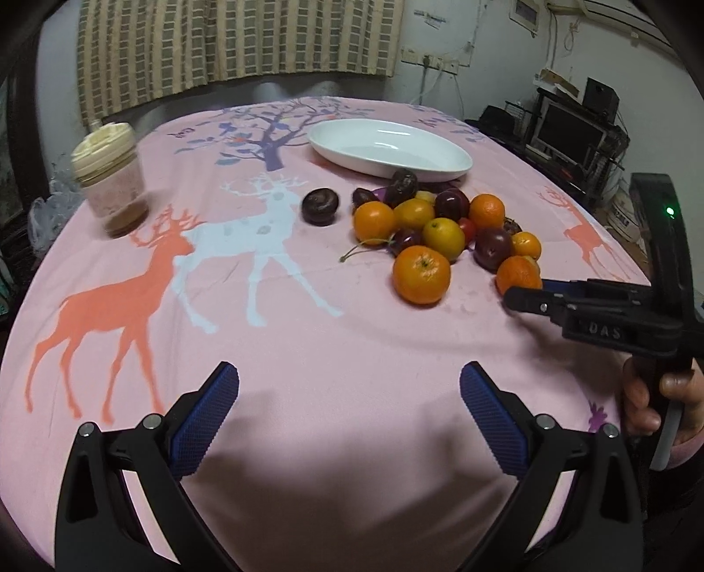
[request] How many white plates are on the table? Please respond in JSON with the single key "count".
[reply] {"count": 1}
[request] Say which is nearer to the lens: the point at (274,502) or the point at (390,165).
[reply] Depth-wise, of the point at (274,502) and the point at (390,165), the nearer is the point at (274,502).
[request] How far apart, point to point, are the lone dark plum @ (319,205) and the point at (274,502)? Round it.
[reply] The distance from the lone dark plum @ (319,205) to the point at (274,502) is 0.23m.
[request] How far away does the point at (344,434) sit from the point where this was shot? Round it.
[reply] By my estimate, the point at (344,434) is 0.13m from the camera.
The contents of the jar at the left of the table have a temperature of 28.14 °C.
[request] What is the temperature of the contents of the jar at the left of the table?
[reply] The contents of the jar have a temperature of 28.14 °C.
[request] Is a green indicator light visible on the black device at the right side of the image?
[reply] Yes, it is.
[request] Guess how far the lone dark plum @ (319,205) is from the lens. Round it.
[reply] The lone dark plum @ (319,205) lies at roughly 0.24m from the camera.
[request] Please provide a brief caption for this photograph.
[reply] Assorted fruit on a pink tablecloth
